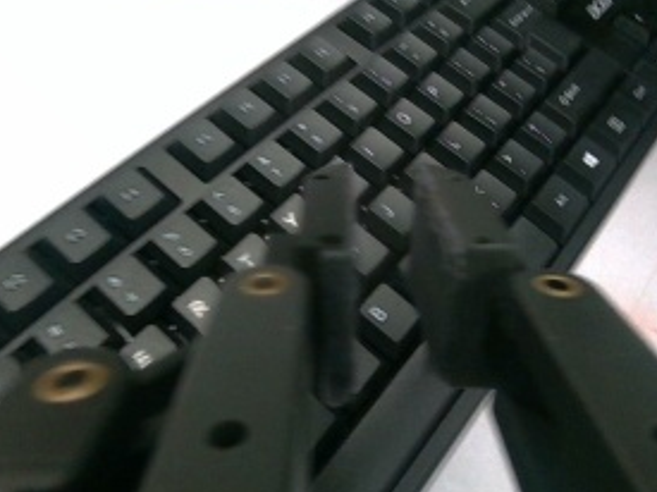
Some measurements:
### how far is point x=557, y=130 from point x=404, y=433 in real life
12.3 cm

### Tell me how far into the scene point x=428, y=459 sits, measured from the camera.
Close to 13.4 cm.

### please estimate depth for point x=223, y=197
Estimated at 15.7 cm.

### Identify the one closer to the camera: point x=404, y=433 or point x=213, y=115.
Point x=404, y=433.

### Answer this for the image: point x=557, y=130 closer to the camera than point x=173, y=340? Yes or no?
No

### depth from camera for point x=189, y=1
About 22.9 cm.

